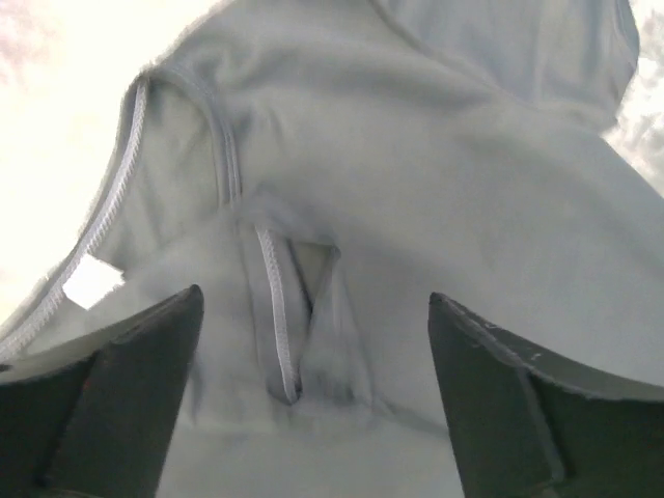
camera-to-point at (101, 158) distance: 192 mm
sensor-to-point at (528, 125) distance: 238 mm
depth separation the point at (256, 213) to the point at (536, 301): 50 mm
the point at (52, 51) depth from viewpoint: 180 mm
3D distance between the point at (52, 51) and the point at (256, 213): 115 mm
depth reading for the point at (602, 329): 279 mm
camera depth of the point at (118, 194): 197 mm
